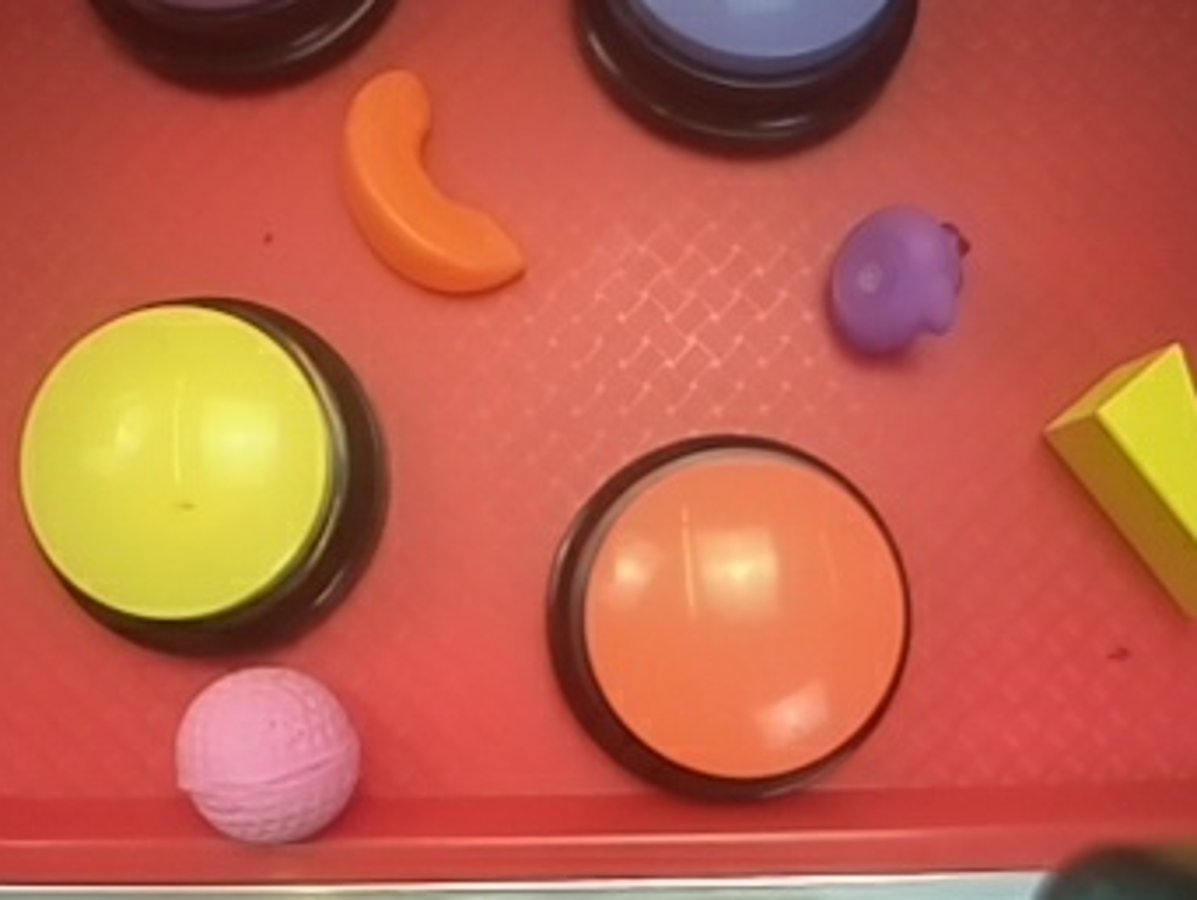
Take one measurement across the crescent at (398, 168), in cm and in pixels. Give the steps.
Real size: about 5.5 cm
Opposite edges: (355, 95), (472, 294)
Size in pixels = sqrt((472 - 355)^2 + (294 - 95)^2) = 231 px
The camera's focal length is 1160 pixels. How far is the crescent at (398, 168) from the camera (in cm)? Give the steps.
Depth = focal length * real size / size in pixels = 1160 * 5.5 / 231 = 27.6 cm
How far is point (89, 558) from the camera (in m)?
0.250
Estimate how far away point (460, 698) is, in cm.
28.3
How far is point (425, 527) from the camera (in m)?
0.284
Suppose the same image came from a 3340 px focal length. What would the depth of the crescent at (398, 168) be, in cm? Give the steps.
Depth = focal length * real size / size in pixels = 3340 * 5.5 / 231 = 79.5 cm
